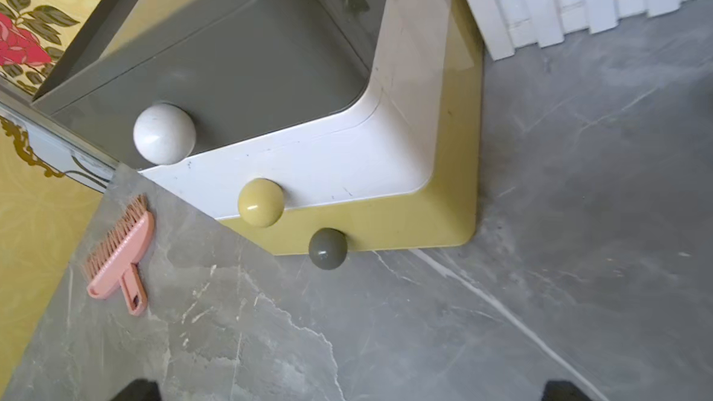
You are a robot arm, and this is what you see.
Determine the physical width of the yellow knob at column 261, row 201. about 2.8 centimeters
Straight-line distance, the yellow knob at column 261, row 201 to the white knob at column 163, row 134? about 7.0 centimeters
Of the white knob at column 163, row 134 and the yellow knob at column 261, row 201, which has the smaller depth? the white knob
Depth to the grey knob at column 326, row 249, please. about 28.9 centimeters
